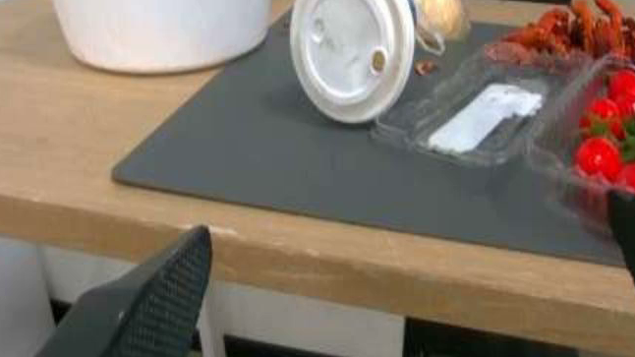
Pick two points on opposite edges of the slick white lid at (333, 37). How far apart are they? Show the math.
True size: about 9.0 cm
Endpoints: (289, 37), (416, 37)
Size in pixels = 416 - 289 = 127 px
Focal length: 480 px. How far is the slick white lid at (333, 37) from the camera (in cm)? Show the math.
Distance = focal length * true size / size in pixels = 480 * 9.0 / 127 = 34.0 cm
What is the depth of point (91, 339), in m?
0.08
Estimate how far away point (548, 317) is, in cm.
22.6
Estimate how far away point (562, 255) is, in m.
0.25
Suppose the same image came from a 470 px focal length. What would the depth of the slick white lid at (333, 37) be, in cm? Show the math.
Distance = focal length * true size / size in pixels = 470 * 9.0 / 127 = 33.3 cm
